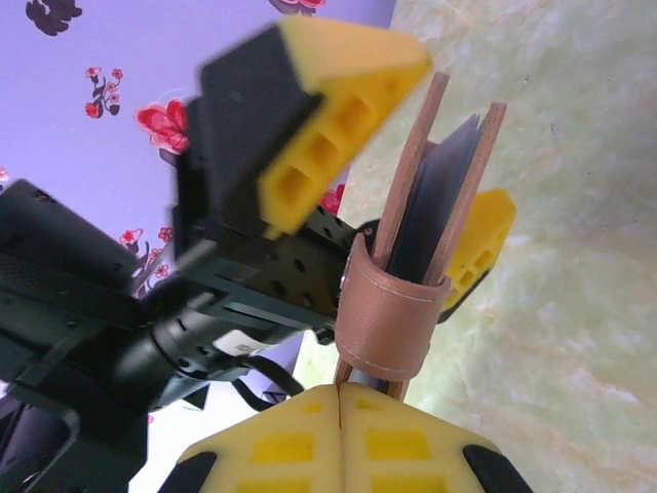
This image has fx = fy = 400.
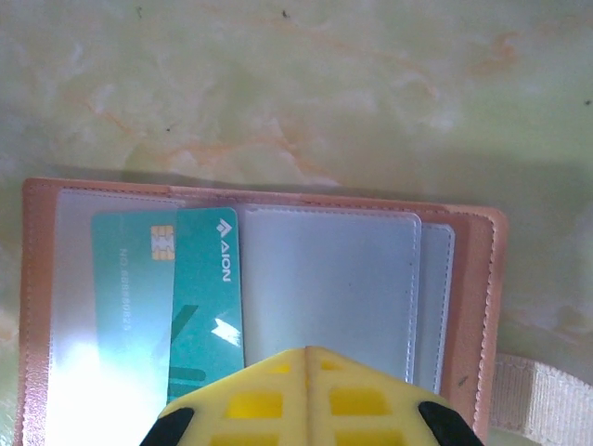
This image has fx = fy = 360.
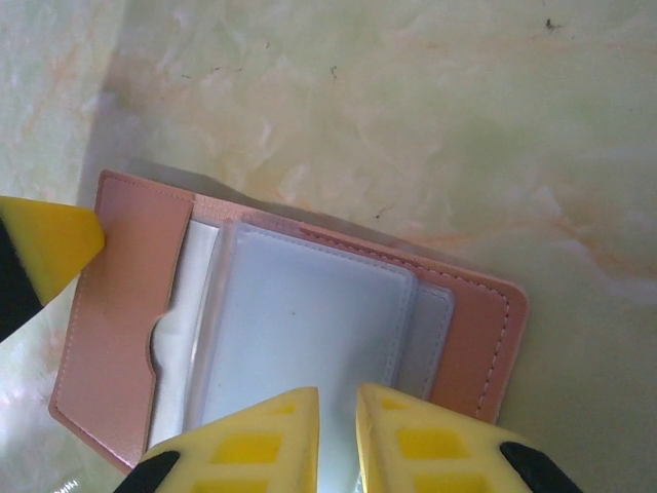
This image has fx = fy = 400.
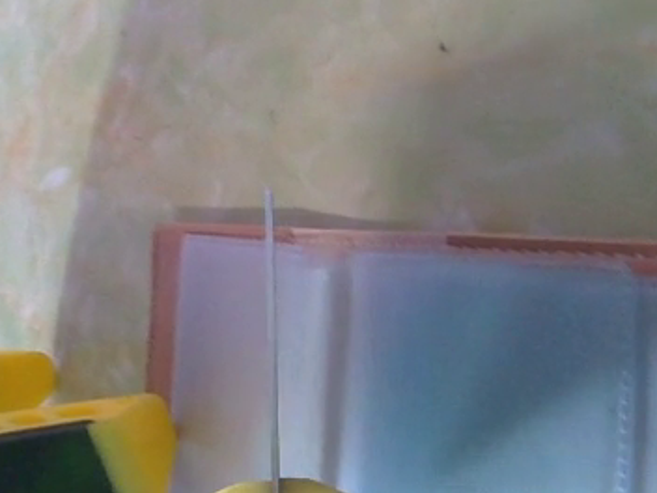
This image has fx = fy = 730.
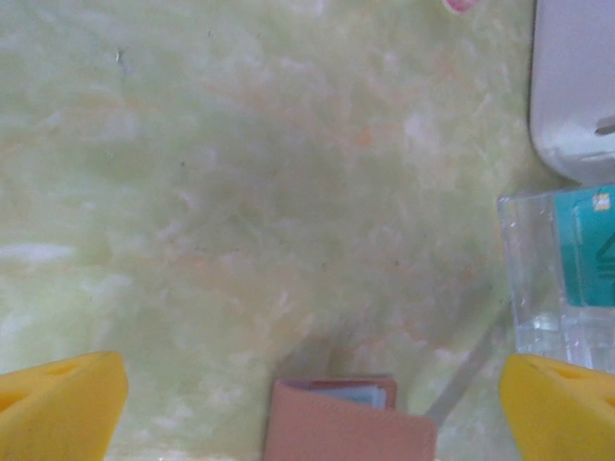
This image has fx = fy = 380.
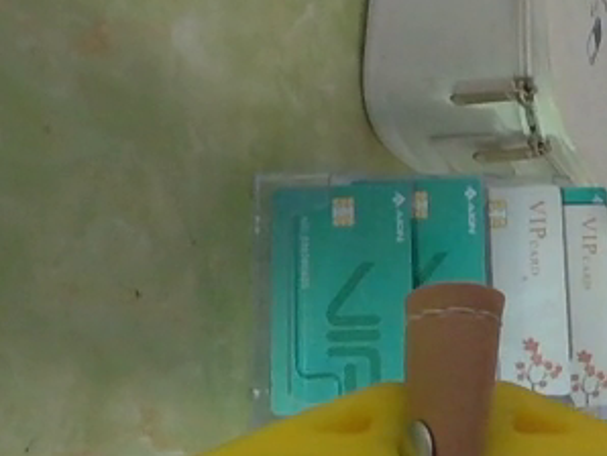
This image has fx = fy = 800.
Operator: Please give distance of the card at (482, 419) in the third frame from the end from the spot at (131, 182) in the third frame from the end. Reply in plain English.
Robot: The direct distance between the card at (482, 419) in the third frame from the end and the spot at (131, 182) in the third frame from the end works out to 5.7 inches.
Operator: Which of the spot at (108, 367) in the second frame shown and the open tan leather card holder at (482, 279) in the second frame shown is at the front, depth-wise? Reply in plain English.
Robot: Weighing the spot at (108, 367) in the second frame shown against the open tan leather card holder at (482, 279) in the second frame shown for camera distance, the nearer is the open tan leather card holder at (482, 279) in the second frame shown.
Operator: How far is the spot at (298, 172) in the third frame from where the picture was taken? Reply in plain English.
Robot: The spot at (298, 172) in the third frame is at a depth of 4.6 inches.
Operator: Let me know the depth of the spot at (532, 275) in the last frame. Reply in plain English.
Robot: Looking through the camera, the spot at (532, 275) in the last frame is about 12.9 inches away.
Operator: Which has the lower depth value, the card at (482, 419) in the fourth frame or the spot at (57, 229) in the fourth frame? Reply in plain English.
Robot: Between the card at (482, 419) in the fourth frame and the spot at (57, 229) in the fourth frame, the one closer to the camera is the card at (482, 419) in the fourth frame.
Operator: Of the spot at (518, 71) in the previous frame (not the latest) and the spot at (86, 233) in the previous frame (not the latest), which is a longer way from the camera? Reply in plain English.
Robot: Comparing the spot at (518, 71) in the previous frame (not the latest) with the spot at (86, 233) in the previous frame (not the latest), the object at greater depth is the spot at (518, 71) in the previous frame (not the latest).
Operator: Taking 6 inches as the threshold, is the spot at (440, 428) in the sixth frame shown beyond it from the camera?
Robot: no
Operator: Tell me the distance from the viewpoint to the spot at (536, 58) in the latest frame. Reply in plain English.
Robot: The estimated depth of the spot at (536, 58) in the latest frame from the camera is 13.4 inches.
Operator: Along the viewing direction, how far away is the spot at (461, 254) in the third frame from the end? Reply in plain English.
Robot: The distance from the camera to the spot at (461, 254) in the third frame from the end is 5.6 inches.
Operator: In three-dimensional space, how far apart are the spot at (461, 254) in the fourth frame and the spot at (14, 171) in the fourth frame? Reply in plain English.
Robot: Going straight from the spot at (461, 254) in the fourth frame to the spot at (14, 171) in the fourth frame covers 9.3 inches.
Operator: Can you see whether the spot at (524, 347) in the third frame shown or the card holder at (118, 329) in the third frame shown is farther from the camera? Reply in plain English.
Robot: Comparing how far the spot at (524, 347) in the third frame shown and the card holder at (118, 329) in the third frame shown are from the camera, the farther is the card holder at (118, 329) in the third frame shown.
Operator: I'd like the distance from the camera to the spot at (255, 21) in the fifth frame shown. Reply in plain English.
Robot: From where the picture was taken, the spot at (255, 21) in the fifth frame shown is about 7.7 inches away.
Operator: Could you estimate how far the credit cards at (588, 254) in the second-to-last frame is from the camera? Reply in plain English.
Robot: From the lens, the credit cards at (588, 254) in the second-to-last frame is about 10.6 inches away.
